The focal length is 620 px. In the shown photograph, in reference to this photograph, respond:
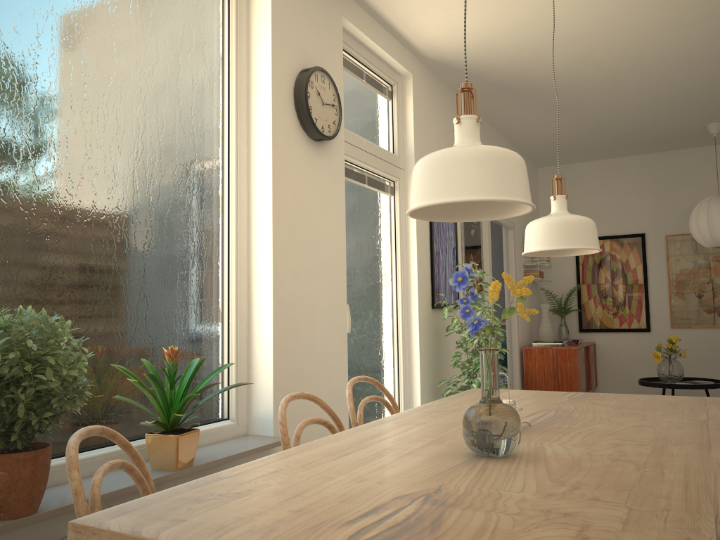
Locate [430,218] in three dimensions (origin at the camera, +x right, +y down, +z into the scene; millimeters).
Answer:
(138, -92, 1216)

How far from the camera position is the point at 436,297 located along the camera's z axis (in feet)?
14.8

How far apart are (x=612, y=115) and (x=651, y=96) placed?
1.67 ft

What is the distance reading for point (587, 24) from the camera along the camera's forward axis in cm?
400

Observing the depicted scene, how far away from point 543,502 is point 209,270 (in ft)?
6.64

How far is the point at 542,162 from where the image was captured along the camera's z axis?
758cm

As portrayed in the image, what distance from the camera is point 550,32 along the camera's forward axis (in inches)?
162

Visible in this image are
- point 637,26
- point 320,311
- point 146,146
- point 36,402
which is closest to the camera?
point 36,402

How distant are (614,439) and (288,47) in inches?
93.0

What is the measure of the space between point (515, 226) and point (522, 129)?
106 cm

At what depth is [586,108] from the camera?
18.5 ft

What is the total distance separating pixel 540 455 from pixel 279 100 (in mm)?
2177

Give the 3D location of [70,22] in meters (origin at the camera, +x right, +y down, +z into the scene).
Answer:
(-1.00, -0.84, 2.15)

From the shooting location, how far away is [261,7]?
294 centimetres

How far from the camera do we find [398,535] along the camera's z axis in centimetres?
79

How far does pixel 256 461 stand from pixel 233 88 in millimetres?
2077

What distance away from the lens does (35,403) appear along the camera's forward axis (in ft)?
5.40

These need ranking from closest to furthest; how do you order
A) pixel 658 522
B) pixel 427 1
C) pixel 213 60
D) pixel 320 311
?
1. pixel 658 522
2. pixel 213 60
3. pixel 320 311
4. pixel 427 1

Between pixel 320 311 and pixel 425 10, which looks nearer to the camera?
pixel 320 311

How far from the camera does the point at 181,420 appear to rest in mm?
2281

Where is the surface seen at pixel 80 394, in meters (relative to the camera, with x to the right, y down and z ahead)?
(-0.77, 0.36, 1.72)

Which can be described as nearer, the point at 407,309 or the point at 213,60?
the point at 213,60

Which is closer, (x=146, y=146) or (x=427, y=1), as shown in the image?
(x=146, y=146)
